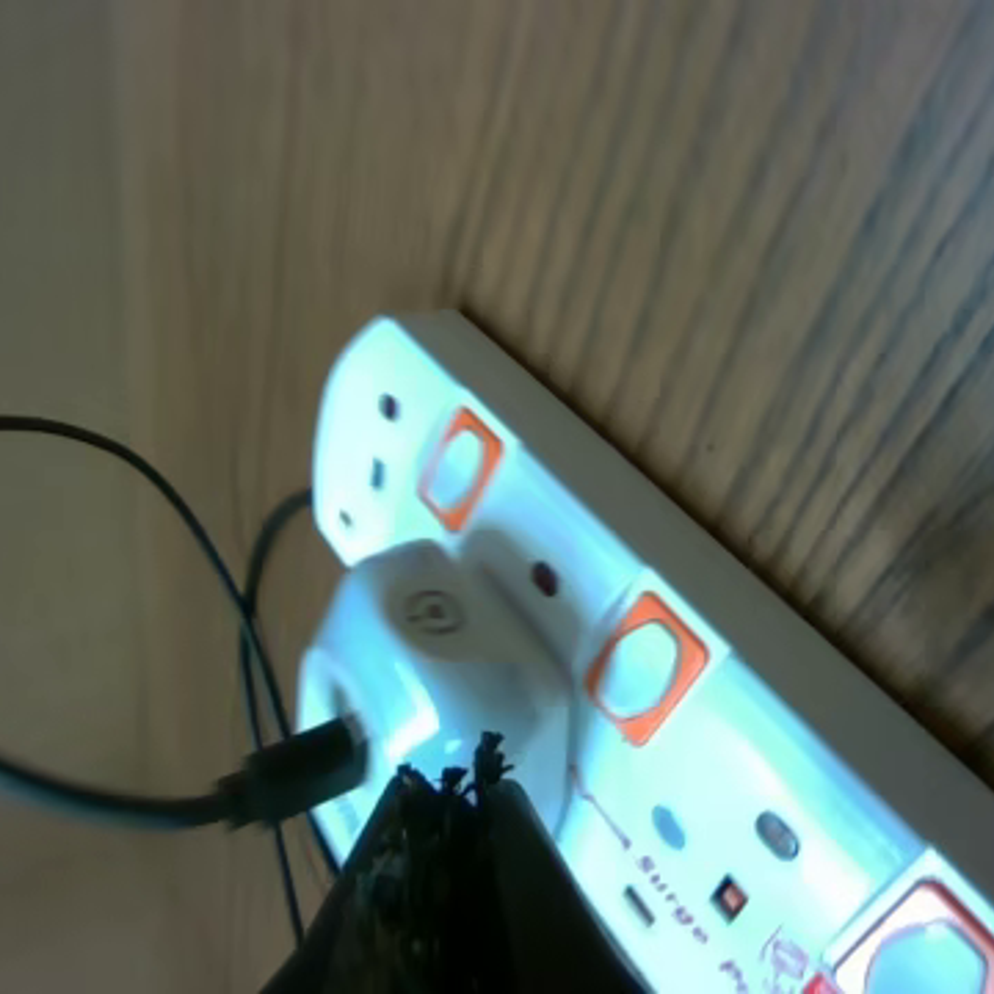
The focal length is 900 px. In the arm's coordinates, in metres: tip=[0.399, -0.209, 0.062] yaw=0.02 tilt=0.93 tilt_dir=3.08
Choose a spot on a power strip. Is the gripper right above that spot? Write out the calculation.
Power strip: at (799, 857)
Going straight down, the gripper lands at: (838, 636)
Gap right in the picture ≈ 0.009 m (measured in the arm's xy plane; from this camera angle, the point appears left of the landing spot)
Gap up in the picture ≈ -0.025 m
Picture right, in the arm's axes = (cos(yaw), sin(yaw)) = (cos(0.02), sin(0.02)) = (1.000, 0.020)
Picture up, in the arm's axes = (-sin(yaw), cos(yaw)) = (-0.020, 1.000)
Move = gap right · picture right + gap up · picture up = 0.009 · (1.000, 0.020) + (-0.025) · (-0.020, 1.000) = (0.009, -0.025) m
Target = tip + move = (0.399, -0.209) + (0.009, -0.025) = (0.408, -0.234) m
Distance to move = √(0.009² + (-0.025)²) = 0.027 m
Lined up (within 0.02 m)? 0.027 ≥ 0.02, so no
